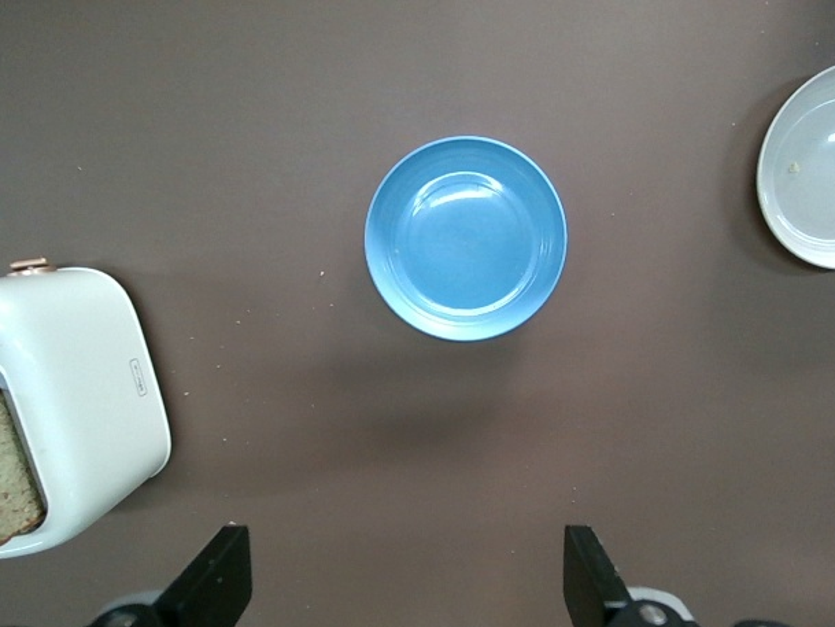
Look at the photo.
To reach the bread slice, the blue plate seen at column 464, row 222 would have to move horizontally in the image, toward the left.
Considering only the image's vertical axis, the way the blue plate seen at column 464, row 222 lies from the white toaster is up.
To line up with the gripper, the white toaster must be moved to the right in this image.
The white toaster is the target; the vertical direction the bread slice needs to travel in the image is up.
